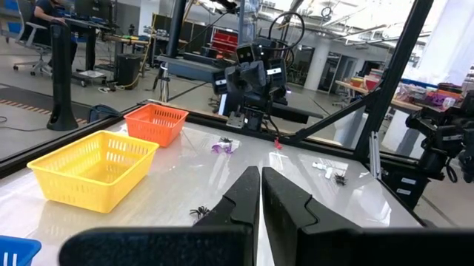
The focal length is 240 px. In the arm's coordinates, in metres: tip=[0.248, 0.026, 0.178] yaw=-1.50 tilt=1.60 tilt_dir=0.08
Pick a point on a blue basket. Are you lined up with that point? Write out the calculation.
Blue basket: pixel (20, 248)
Going straight down, the gripper lands: below the image
Gap right in the image ≈ -0.164 m
Gap up in the image ≈ 0.058 m
Image right, in the arm's axes = (cos(yaw), sin(yaw)) = (cos(-1.50), sin(-1.50)) = (0.071, -0.997)
Image up, in the arm's axes = (-sin(yaw), cos(yaw)) = (0.997, 0.071)
Move = gap right × image right + gap up × image up = -0.164 × (0.071, -0.997) + 0.058 × (0.997, 0.071) = (0.046, 0.168) m
Target = tip + move = (0.248, 0.026) + (0.046, 0.168) = (0.294, 0.194) m
Distance to move = √(0.046² + 0.168²) = 0.174 m
Lined up (within 0.02 m)? 0.174 ≥ 0.02, so no
